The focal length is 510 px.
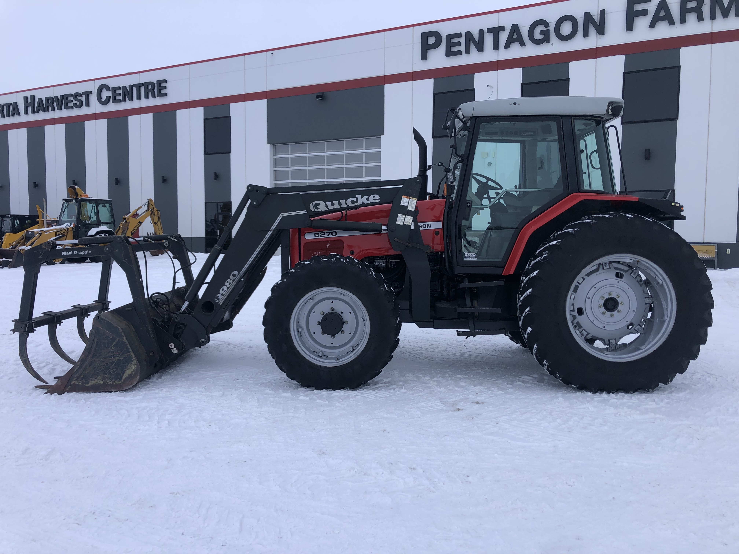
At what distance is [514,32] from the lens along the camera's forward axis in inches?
573

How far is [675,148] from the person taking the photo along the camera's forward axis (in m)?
13.5

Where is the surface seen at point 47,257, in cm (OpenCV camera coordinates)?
(-264, -16, 420)

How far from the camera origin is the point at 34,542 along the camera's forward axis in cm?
213

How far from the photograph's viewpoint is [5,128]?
78.1 feet

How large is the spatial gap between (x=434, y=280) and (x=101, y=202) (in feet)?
57.2

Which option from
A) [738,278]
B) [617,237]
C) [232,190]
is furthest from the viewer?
[232,190]

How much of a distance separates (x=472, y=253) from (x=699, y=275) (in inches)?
65.4

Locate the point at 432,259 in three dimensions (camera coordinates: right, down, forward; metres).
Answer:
(0.55, -0.15, 4.50)

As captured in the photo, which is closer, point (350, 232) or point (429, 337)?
point (350, 232)

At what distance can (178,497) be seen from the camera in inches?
96.0

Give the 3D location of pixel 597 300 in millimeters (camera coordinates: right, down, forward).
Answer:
(1762, 185, 3973)

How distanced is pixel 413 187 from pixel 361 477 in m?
2.42

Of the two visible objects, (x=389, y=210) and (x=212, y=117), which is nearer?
(x=389, y=210)

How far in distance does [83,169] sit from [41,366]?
67.8 ft

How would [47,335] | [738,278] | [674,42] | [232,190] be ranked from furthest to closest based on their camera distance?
[232,190], [674,42], [738,278], [47,335]

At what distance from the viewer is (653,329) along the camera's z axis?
394cm

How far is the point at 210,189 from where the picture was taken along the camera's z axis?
1962 cm

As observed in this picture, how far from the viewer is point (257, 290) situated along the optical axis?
376 inches

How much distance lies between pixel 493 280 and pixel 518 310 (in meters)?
0.44

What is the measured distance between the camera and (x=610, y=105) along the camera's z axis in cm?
402

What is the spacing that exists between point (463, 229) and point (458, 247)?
149 mm

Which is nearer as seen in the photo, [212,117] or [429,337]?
[429,337]
